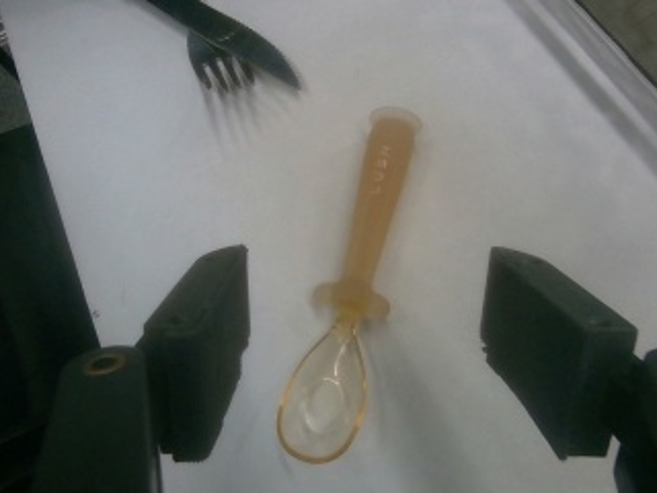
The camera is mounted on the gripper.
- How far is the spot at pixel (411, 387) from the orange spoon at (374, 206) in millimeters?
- 65 millimeters
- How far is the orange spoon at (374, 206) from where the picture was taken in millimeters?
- 163 millimeters
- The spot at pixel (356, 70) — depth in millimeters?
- 200 millimeters
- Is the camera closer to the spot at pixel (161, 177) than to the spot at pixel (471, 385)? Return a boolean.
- false
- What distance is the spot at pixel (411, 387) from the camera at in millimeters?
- 155 millimeters
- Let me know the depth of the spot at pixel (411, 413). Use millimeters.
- 153 millimeters
